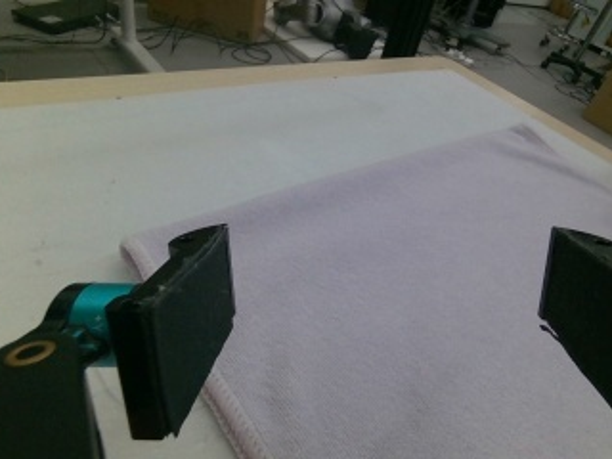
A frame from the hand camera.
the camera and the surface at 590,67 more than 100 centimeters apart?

yes

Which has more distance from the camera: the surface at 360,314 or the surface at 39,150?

Looks like the surface at 39,150.

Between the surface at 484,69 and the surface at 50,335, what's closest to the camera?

The surface at 50,335 is nearer the lens.

